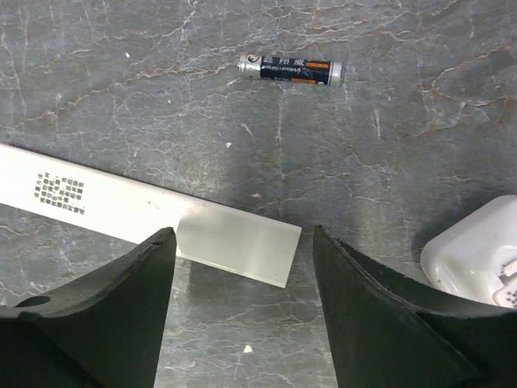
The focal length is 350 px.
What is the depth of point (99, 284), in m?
0.086
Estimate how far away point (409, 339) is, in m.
0.062
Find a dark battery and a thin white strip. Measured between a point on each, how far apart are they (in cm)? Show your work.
Dark battery: at (266, 68), depth ≈ 14.4 cm
Thin white strip: at (230, 238), depth ≈ 15.8 cm
Difference across the image ≈ 7.4 cm
Depth difference = 15.8 − 14.4 = 1.4 cm
Total distance = √(difference across the image² + depth difference²) = √(7.4² + 1.4²) = 7.5 cm
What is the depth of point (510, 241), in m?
0.128
